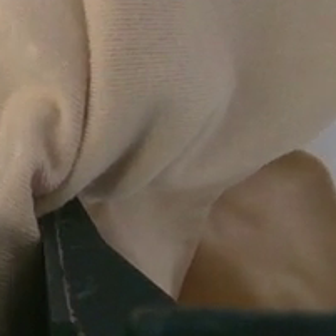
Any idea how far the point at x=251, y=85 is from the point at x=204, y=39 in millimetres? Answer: 28
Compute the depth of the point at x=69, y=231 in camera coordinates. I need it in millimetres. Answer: 110
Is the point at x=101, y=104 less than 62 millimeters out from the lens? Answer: nope
